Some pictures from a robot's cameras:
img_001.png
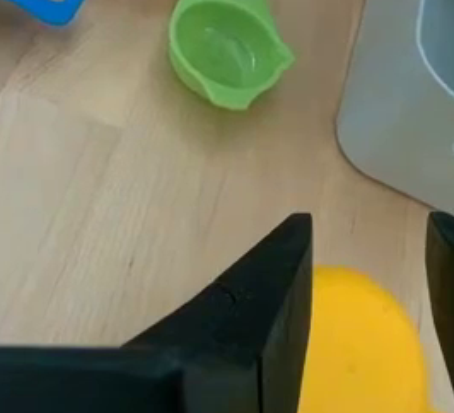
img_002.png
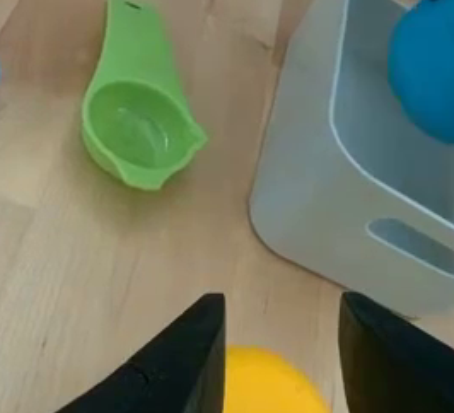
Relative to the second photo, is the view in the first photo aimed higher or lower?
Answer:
lower
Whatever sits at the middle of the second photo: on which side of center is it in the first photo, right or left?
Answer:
right
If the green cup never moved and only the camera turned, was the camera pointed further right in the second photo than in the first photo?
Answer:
yes
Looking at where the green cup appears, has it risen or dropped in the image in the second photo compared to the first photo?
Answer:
dropped
